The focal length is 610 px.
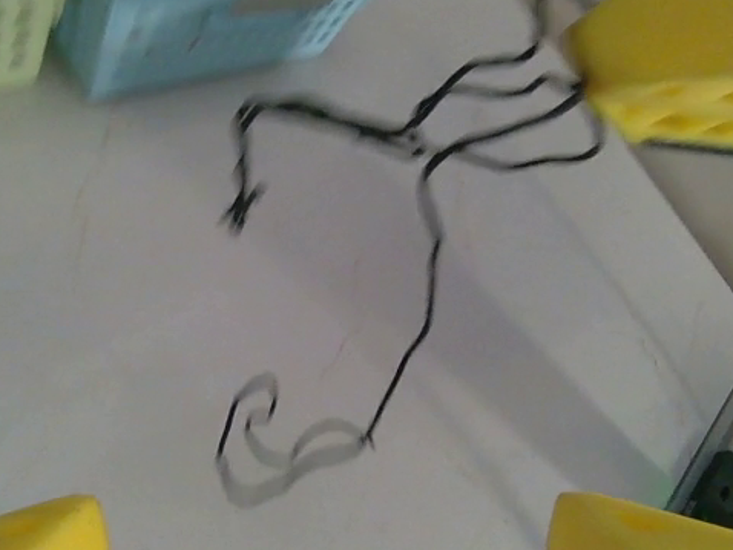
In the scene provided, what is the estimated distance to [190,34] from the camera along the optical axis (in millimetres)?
321

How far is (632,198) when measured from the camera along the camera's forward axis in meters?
0.619

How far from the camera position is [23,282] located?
0.270 m

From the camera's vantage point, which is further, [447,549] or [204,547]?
[447,549]

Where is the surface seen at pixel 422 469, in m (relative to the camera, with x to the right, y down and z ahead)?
(0.032, 0.112, 0.345)

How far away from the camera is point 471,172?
0.494 metres

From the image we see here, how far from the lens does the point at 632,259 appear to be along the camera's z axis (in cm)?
56.9

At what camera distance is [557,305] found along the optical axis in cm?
48.0

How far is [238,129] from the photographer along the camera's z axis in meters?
0.382

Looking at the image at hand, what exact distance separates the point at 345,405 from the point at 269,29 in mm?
229

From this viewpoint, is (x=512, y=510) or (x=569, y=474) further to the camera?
(x=569, y=474)

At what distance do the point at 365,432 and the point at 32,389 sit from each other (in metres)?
0.173

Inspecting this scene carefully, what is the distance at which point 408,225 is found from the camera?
428 mm

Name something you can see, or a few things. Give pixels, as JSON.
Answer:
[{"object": "black cable", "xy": [433, 282]}]

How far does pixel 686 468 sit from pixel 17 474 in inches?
18.31

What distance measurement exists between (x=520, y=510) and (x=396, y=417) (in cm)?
10.1

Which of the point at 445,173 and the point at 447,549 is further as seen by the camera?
the point at 445,173

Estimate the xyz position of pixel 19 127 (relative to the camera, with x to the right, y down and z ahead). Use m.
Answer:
(-0.180, -0.077, 0.302)
